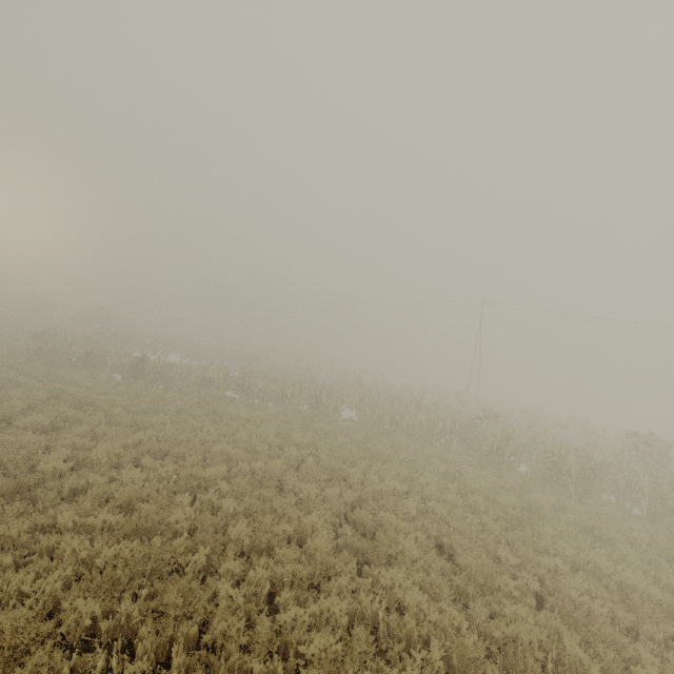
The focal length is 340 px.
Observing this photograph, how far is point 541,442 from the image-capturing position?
57.5 ft

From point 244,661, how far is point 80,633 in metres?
2.12

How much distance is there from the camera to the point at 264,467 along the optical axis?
31.5 ft

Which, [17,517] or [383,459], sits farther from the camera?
[383,459]

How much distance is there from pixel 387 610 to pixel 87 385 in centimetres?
1605

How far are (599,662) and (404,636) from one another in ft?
10.0

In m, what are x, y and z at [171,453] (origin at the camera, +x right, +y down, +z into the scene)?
(-4.95, 3.47, 10.05)

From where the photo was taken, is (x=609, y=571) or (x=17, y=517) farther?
(x=609, y=571)

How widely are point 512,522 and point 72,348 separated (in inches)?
955

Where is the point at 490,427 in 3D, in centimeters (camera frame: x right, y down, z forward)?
(824, 484, 1812)

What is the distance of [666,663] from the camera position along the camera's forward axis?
17.3 ft

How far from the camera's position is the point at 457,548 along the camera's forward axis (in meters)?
7.80

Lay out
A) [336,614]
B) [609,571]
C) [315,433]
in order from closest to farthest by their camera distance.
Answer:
1. [336,614]
2. [609,571]
3. [315,433]

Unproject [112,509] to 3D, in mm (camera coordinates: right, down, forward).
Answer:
(-4483, 3433, 6719)

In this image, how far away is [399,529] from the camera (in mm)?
7730

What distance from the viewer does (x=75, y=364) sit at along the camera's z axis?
19500 mm

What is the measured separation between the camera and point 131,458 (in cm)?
924

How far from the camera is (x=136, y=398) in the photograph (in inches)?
588

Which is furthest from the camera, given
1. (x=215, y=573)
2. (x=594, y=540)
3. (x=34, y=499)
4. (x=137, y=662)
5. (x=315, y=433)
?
(x=315, y=433)

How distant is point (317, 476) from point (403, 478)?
11.3ft

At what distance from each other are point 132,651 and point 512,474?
12873mm

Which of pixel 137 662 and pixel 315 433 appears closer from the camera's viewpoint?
pixel 137 662
